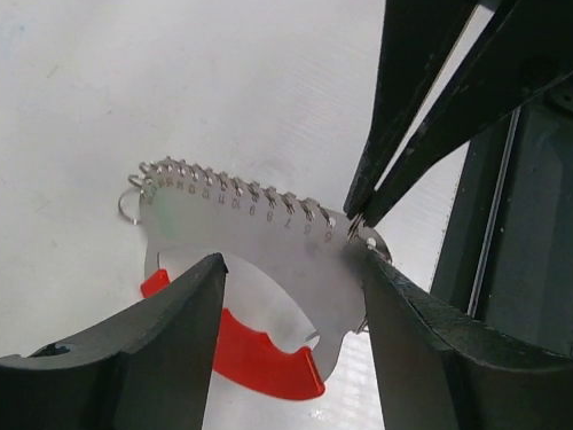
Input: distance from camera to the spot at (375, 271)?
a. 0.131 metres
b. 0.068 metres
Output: a
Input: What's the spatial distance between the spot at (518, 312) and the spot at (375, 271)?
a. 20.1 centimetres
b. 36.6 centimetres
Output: a
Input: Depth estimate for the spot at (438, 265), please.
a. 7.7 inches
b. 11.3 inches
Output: b
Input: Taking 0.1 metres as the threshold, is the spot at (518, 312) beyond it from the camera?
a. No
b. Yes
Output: b
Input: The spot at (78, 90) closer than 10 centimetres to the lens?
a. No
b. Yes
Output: a
